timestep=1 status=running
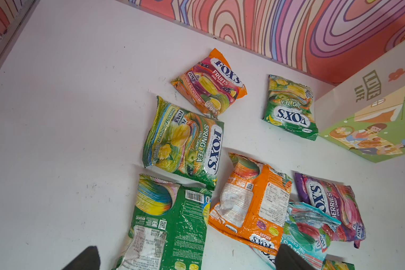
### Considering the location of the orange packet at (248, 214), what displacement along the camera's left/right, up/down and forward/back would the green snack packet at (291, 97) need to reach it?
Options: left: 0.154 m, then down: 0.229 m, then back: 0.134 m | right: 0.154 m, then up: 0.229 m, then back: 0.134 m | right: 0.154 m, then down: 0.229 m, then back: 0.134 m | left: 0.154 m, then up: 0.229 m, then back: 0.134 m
left: 0.154 m, then down: 0.229 m, then back: 0.134 m

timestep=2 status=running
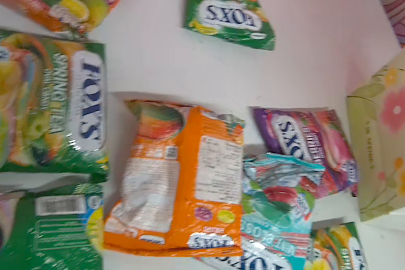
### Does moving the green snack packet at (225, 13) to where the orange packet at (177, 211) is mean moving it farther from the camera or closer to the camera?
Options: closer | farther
closer

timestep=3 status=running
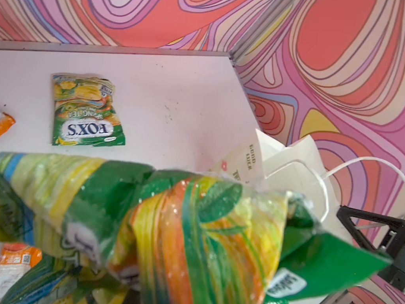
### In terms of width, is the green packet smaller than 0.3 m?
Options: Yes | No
Yes

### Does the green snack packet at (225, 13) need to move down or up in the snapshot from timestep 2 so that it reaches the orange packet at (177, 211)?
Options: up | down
down

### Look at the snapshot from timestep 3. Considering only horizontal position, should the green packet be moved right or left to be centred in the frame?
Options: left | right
right

